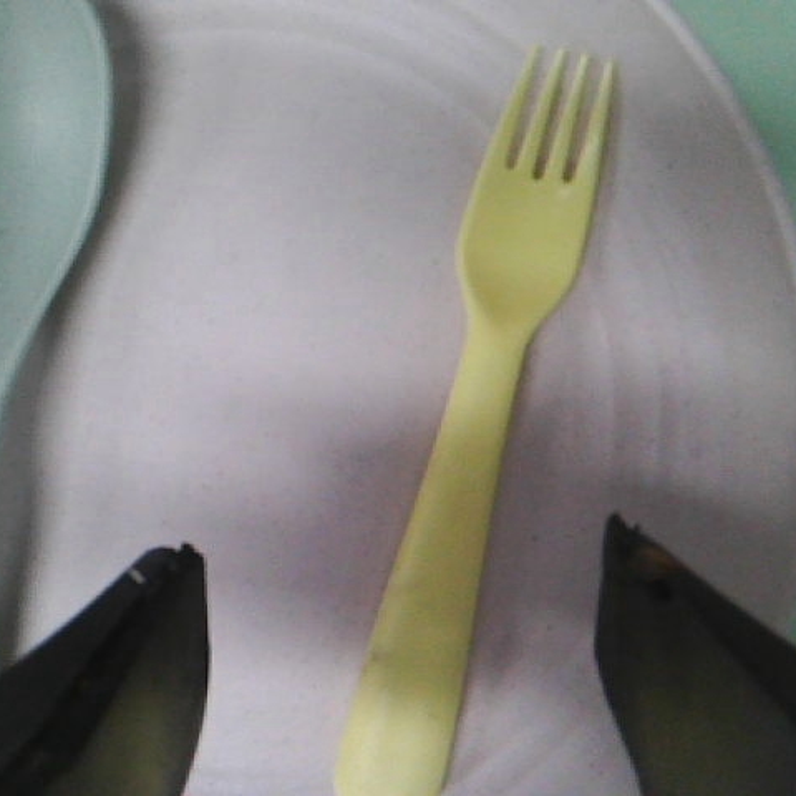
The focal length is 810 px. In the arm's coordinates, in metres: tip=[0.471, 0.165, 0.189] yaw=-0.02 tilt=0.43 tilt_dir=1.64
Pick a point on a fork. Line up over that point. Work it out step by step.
Fork: at (480, 438)
Where the gripper would land: (412, 549)
Gap right in the picture ≈ 0.015 m
Gap up in the picture ≈ 0.023 m
Picture right, in the arm's axes = (cos(yaw), sin(yaw)) = (cos(-0.02), sin(-0.02)) = (1.000, -0.020)
Picture up, in the arm's axes = (-sin(yaw), cos(yaw)) = (0.020, 1.000)
Move = gap right · picture right + gap up · picture up = 0.015 · (1.000, -0.020) + 0.023 · (0.020, 1.000) = (0.015, 0.023) m
Goal = tip + move = (0.471, 0.165) + (0.015, 0.023) = (0.486, 0.188) m
Distance to move = √(0.015² + 0.023²) = 0.027 m
Lined up before the move (within 0.02 m)? 0.027 ≥ 0.02, so no
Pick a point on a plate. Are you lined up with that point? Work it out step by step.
Plate: at (257, 332)
Where the gripper would land: (412, 549)
Gap right in the picture ≈ -0.033 m
Gap up in the picture ≈ 0.047 m
Picture right, in the arm's axes = (cos(yaw), sin(yaw)) = (cos(-0.02), sin(-0.02)) = (1.000, -0.020)
Picture up, in the arm's axes = (-sin(yaw), cos(yaw)) = (0.020, 1.000)
Move = gap right · picture right + gap up · picture up = -0.033 · (1.000, -0.020) + 0.047 · (0.020, 1.000) = (-0.032, 0.048) m
Goal = tip + move = (0.471, 0.165) + (-0.032, 0.048) = (0.439, 0.213) m
Distance to move = √((-0.032)² + 0.048²) = 0.058 m
Lined up (within 0.02 m)? 0.058 ≥ 0.02, so no
